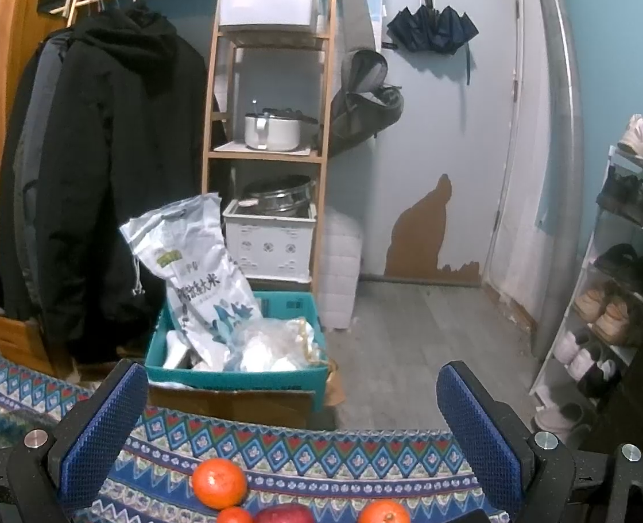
From the camera, the point at (477, 6) is more distant than the point at (50, 116) by 0.7 m.
The distance from the camera to the point at (282, 111) is 0.8 m.
The estimated distance from the point at (50, 116) to the point at (477, 6) is 1.8 m.
The camera's distance to the point at (433, 52) comes out to 1.4 m.
The point at (334, 234) appears at a camera distance of 1.2 m.
